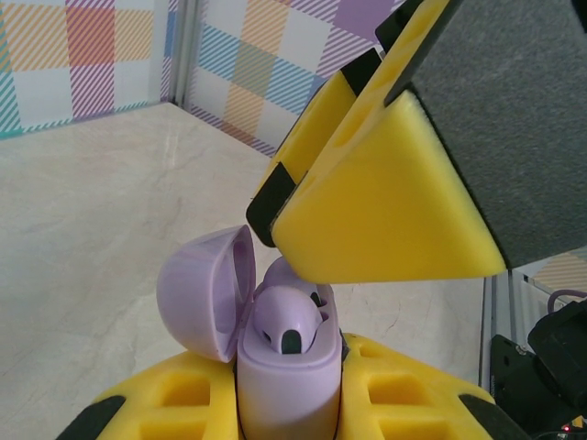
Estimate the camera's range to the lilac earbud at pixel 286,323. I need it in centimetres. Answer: That's 6.4 centimetres.
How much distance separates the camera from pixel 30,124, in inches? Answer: Looks like 22.4 inches.
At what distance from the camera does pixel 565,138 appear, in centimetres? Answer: Roughly 5.7 centimetres from the viewpoint.
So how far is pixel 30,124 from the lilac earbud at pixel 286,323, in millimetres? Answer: The distance is about 673 millimetres.
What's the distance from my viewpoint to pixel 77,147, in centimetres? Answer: Its depth is about 55.0 centimetres.
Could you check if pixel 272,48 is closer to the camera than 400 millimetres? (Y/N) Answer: N.
